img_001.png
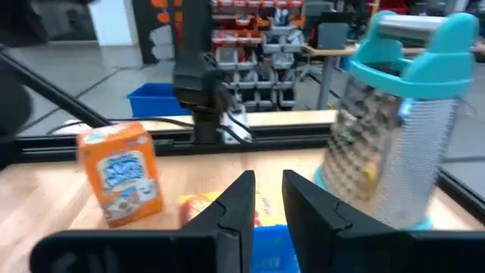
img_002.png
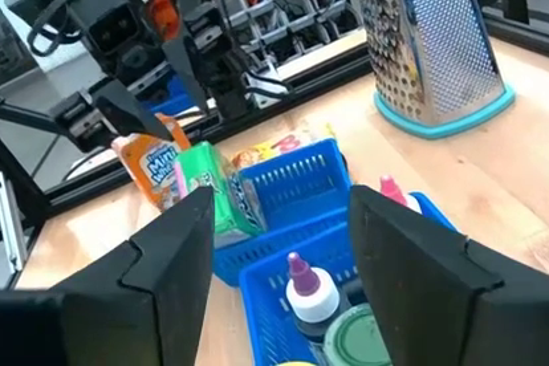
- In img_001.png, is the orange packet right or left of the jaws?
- left
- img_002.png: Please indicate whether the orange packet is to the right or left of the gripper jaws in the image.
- left
